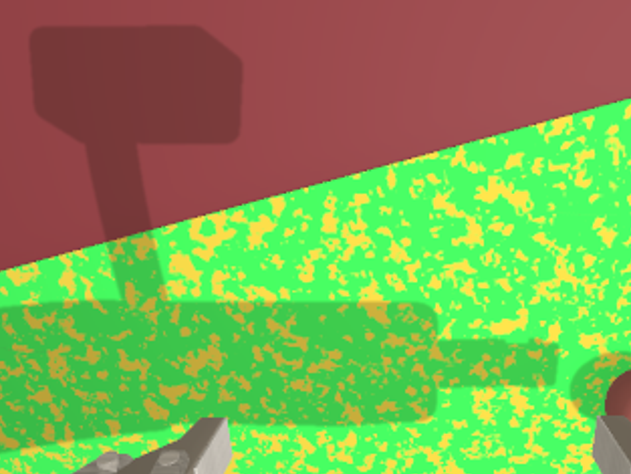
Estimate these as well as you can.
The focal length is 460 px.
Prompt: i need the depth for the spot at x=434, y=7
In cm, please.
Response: It's 13.7 cm away.

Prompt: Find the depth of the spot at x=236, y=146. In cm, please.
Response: Roughly 16.1 cm from the viewpoint.

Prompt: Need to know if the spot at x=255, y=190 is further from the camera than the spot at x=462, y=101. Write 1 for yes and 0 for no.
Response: 1

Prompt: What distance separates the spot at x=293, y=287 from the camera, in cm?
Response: That's 16.8 cm.

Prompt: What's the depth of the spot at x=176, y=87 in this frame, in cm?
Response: Roughly 16.1 cm.

